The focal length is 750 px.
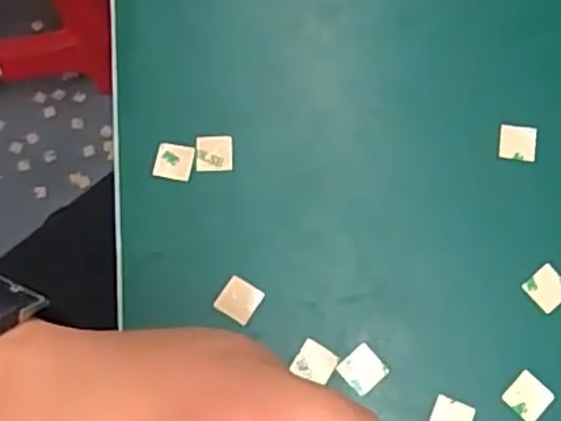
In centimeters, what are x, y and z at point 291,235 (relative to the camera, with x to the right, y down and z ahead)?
(0.5, 1.0, 31.2)

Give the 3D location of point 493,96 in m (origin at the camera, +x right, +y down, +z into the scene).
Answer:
(0.094, -0.050, 0.326)

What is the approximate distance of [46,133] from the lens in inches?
43.59

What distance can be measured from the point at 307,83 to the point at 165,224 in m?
0.088

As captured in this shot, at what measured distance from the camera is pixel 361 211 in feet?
1.026

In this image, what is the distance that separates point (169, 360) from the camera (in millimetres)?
227

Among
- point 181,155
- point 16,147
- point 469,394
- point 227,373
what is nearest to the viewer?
point 227,373

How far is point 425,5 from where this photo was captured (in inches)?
13.26

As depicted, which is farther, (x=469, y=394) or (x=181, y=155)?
(x=181, y=155)

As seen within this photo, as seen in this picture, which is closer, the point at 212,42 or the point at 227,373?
the point at 227,373

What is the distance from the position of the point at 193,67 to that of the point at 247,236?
3.19 inches

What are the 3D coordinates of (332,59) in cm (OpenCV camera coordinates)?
(2.3, -6.7, 33.4)

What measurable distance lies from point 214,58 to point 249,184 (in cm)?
6.0

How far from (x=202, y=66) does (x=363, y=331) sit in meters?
0.136

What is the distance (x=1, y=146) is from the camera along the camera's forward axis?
111.7cm

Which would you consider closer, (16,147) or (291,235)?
(291,235)

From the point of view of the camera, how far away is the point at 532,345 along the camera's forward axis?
29.4cm

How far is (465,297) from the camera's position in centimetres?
30.1

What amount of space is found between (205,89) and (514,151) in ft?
0.451

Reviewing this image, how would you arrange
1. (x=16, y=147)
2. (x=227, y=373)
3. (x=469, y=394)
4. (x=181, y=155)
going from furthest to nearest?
(x=16, y=147)
(x=181, y=155)
(x=469, y=394)
(x=227, y=373)

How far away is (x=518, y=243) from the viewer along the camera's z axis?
0.307m

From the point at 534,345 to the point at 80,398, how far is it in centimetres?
17.7

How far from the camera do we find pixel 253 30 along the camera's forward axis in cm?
34.1
